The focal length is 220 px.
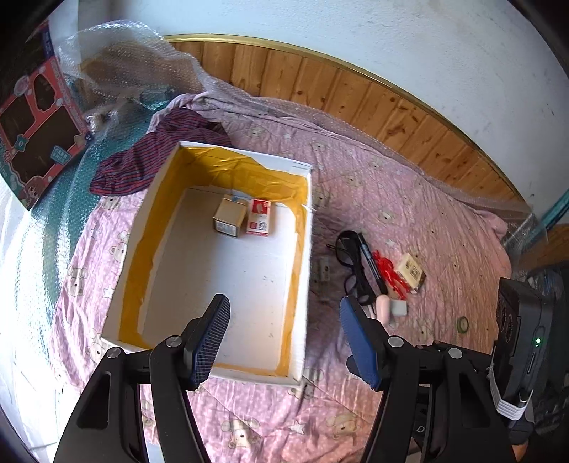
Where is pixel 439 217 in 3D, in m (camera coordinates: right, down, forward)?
(0.487, -0.076, 0.559)

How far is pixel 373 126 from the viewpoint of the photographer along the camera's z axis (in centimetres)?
53.7

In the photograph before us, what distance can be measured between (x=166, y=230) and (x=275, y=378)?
28.8cm

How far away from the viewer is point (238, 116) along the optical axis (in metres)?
0.537

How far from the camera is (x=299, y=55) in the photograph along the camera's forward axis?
0.397 metres

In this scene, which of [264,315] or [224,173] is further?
[224,173]

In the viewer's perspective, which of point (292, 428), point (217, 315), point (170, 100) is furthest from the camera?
point (170, 100)

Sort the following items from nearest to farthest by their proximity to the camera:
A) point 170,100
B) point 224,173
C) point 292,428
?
point 292,428, point 224,173, point 170,100

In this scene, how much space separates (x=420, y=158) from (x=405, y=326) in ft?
1.721

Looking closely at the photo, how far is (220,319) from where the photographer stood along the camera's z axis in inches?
3.96

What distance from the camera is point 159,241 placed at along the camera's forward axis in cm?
31.5

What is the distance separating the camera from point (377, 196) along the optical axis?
514mm

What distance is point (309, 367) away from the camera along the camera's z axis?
30.2 centimetres

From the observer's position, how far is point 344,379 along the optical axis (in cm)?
30.4

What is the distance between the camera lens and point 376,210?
1.607 ft

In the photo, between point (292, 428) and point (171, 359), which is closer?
point (171, 359)

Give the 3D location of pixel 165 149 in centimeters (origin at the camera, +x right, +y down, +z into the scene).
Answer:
(-23.9, -18.2, 36.2)

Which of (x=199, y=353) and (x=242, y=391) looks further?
(x=242, y=391)

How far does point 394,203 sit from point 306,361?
1.455 ft

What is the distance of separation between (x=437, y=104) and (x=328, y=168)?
390mm

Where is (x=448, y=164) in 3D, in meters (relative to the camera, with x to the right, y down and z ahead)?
(0.553, -0.258, 0.553)

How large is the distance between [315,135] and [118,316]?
610mm

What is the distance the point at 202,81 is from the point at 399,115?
1.795ft
